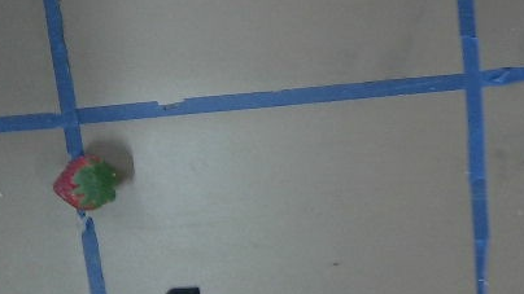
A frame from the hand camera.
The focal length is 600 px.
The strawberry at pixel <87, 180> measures 1.2 in across.
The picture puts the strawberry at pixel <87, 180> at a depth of 13.3 in.
